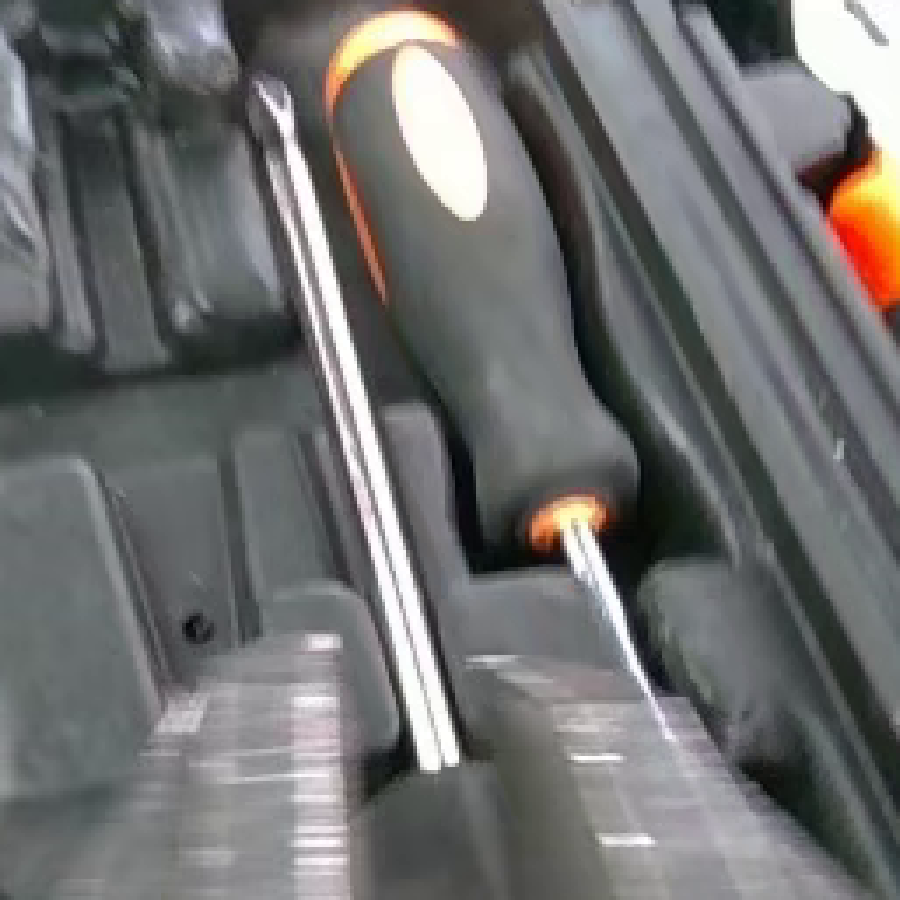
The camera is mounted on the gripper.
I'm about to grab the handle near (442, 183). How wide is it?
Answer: 21 mm.
